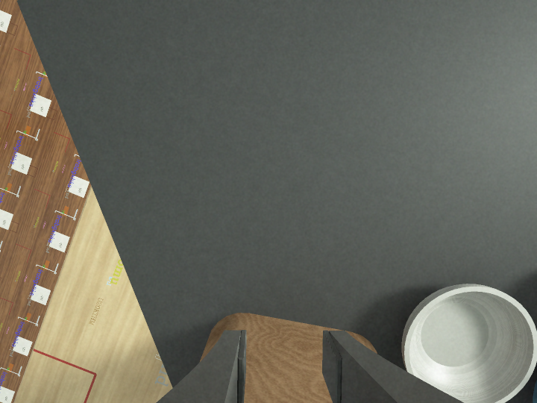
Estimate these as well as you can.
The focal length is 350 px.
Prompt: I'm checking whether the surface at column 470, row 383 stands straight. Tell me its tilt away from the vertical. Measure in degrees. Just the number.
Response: 49

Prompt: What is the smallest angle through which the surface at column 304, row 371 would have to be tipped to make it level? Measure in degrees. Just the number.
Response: 90

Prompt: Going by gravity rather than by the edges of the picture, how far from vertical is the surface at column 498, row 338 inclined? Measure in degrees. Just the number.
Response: 59

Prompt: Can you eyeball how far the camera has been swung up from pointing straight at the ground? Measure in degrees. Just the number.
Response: 6

